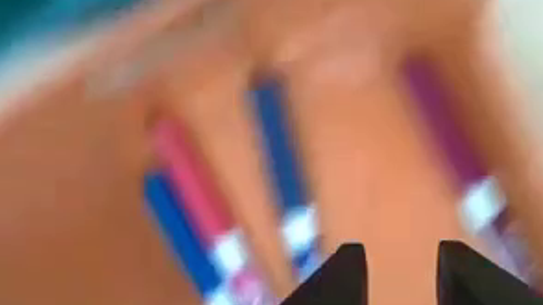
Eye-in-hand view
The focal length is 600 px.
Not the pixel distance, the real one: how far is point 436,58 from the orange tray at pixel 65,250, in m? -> 0.132 m
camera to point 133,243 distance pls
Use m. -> 0.216 m
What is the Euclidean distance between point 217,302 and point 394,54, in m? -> 0.108 m
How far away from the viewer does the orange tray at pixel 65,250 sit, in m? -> 0.193 m
